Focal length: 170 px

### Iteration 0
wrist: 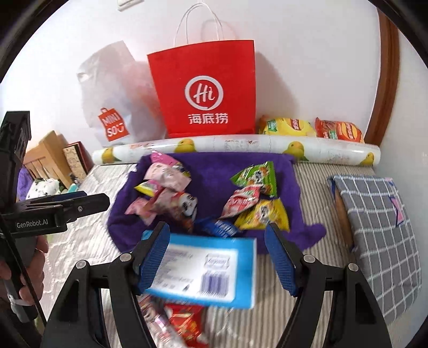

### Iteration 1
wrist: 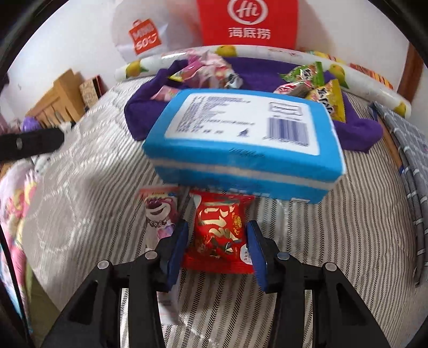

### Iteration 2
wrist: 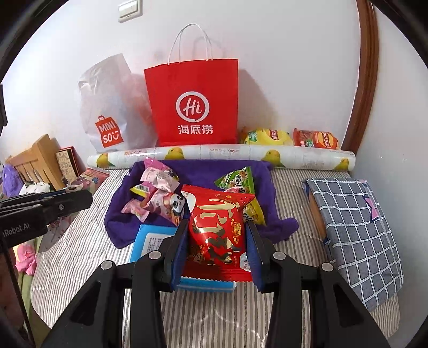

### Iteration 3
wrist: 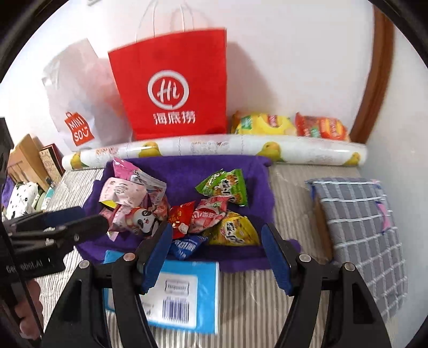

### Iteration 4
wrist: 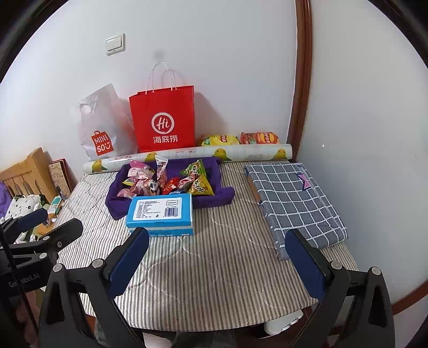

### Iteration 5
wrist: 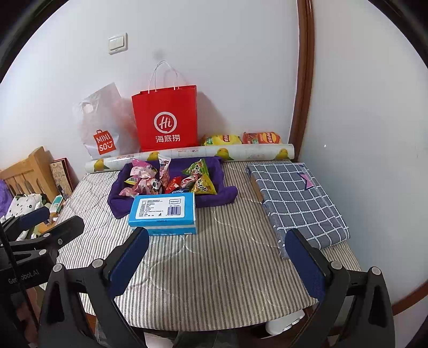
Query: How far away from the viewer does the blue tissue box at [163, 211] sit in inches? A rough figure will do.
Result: 14
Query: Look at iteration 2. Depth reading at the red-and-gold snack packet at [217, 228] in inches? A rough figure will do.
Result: 4
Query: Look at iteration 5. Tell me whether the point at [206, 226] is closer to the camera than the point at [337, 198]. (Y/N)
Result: Y.
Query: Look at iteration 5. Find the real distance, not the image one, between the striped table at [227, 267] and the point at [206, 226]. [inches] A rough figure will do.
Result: 5
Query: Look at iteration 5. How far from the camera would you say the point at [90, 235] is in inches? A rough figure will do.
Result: 13
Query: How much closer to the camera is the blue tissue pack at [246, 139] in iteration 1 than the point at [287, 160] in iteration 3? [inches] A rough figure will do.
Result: 9
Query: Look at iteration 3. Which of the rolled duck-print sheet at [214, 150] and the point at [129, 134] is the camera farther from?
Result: point at [129, 134]
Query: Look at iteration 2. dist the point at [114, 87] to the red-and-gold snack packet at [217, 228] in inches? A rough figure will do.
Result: 17
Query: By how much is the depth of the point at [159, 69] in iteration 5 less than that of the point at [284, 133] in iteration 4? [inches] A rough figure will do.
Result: 10
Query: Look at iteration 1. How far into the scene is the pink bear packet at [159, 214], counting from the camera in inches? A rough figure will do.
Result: 5
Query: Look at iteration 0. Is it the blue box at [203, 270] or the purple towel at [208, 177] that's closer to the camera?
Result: blue box
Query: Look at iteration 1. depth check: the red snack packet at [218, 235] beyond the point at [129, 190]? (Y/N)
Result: N.
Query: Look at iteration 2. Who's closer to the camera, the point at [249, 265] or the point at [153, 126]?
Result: point at [249, 265]
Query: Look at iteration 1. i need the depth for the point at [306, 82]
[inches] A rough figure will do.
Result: 7
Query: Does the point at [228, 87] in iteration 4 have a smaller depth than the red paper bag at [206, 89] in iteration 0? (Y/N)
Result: N.
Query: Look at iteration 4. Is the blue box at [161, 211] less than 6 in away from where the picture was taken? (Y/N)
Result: N.
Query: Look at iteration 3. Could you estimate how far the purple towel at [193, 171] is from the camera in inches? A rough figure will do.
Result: 13
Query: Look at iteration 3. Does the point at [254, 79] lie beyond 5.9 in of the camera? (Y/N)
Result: Y.
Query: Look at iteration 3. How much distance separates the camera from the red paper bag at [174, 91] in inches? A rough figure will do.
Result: 11
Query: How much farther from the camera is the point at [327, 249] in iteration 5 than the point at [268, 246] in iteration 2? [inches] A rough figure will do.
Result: 9
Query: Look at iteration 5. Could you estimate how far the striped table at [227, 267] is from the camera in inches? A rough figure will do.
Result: 12
